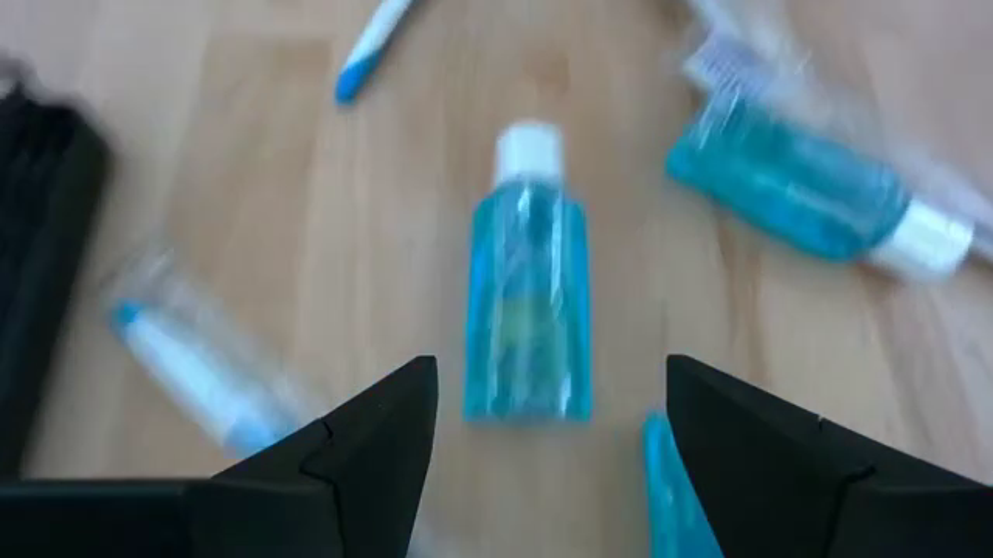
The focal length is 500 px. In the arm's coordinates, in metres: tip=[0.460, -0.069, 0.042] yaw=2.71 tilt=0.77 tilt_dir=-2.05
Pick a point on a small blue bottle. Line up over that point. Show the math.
Small blue bottle: at (528, 295)
Spot straight below the gripper: (535, 393)
Error right in the picture ≈ -0.001 m
Error up in the picture ≈ 0.026 m
Picture right, in the arm's axes = (cos(yaw), sin(yaw)) = (cos(2.71), sin(2.71)) = (-0.908, 0.418)
Picture up, in the arm's axes = (-sin(yaw), cos(yaw)) = (-0.418, -0.908)
Move = error right × picture right + error up × picture up = -0.001 × (-0.908, 0.418) + 0.026 × (-0.418, -0.908) = (-0.010, -0.024) m
Goal = tip + move = (0.460, -0.069) + (-0.010, -0.024) = (0.450, -0.093) m
Length of the move = √((-0.010)² + (-0.024)²) = 0.026 m
Lined up to begin with (within 0.02 m)? 0.026 ≥ 0.02, so no
